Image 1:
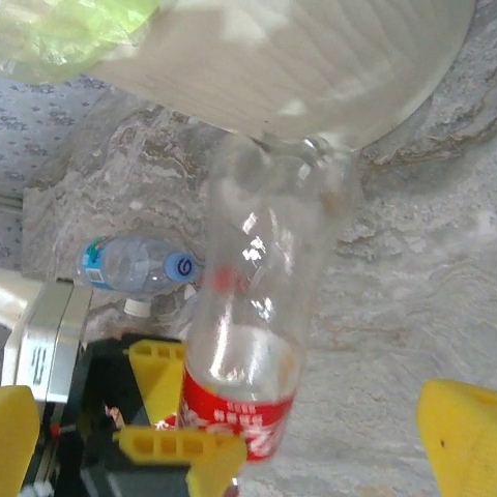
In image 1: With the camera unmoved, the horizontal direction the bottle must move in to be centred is right.
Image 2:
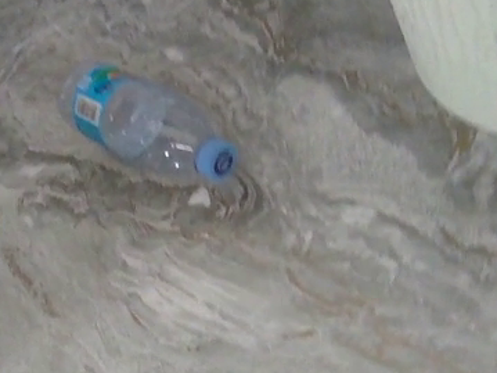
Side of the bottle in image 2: left.
